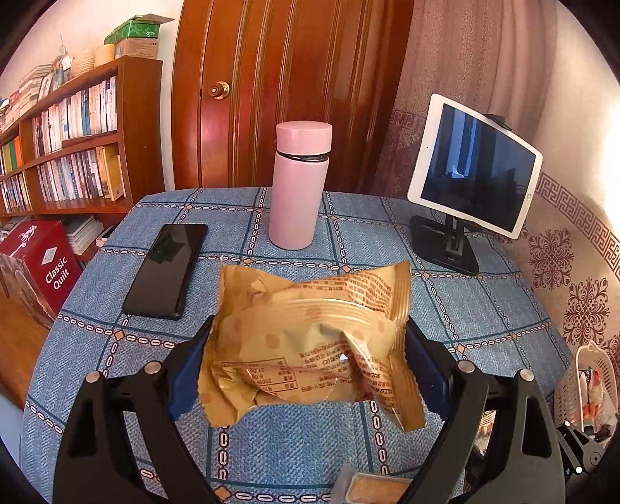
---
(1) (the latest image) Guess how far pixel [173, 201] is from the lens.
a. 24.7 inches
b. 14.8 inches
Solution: b
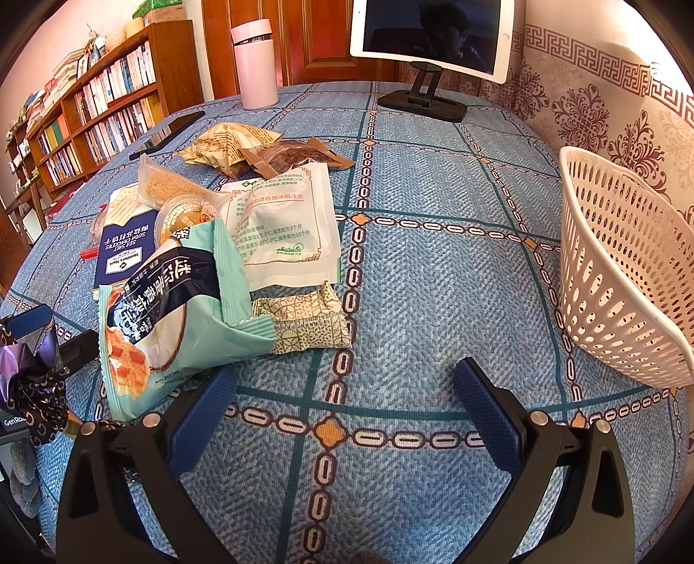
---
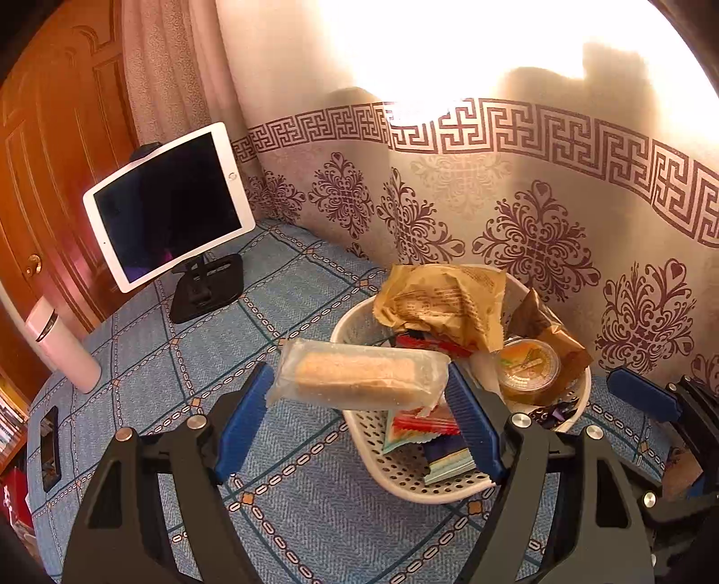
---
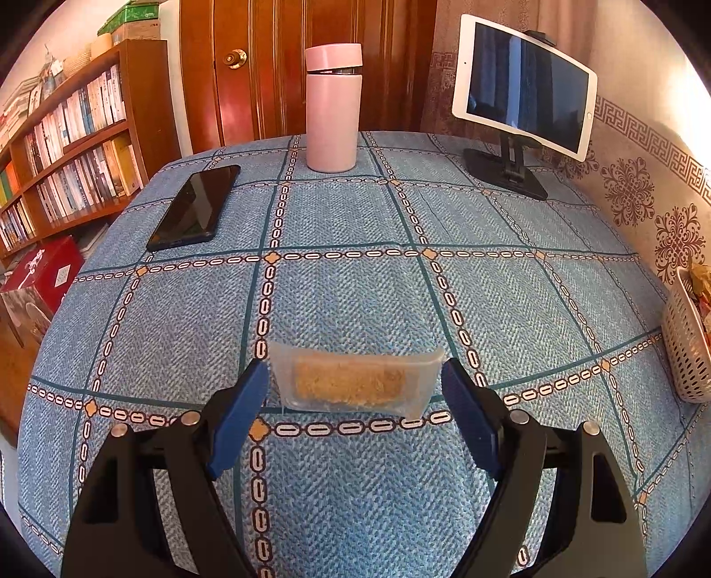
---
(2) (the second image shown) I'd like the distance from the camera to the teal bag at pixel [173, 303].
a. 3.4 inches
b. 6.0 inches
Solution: a
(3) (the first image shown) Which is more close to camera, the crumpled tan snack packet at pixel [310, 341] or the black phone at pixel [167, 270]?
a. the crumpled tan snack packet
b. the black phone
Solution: a
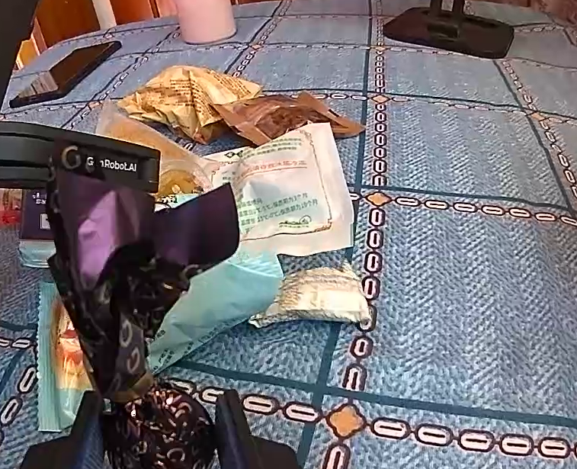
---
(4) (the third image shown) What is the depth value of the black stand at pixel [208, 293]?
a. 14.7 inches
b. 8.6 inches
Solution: a
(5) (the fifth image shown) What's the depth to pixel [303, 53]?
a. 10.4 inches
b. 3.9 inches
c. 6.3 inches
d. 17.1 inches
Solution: d
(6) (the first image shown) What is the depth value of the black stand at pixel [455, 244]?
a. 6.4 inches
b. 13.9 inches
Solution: b
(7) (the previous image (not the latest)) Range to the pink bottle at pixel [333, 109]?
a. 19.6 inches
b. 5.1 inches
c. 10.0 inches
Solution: c
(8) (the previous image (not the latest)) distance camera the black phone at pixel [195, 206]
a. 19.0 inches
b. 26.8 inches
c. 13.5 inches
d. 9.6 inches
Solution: d
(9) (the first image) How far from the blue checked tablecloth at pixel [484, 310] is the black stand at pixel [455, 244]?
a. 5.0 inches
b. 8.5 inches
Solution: a
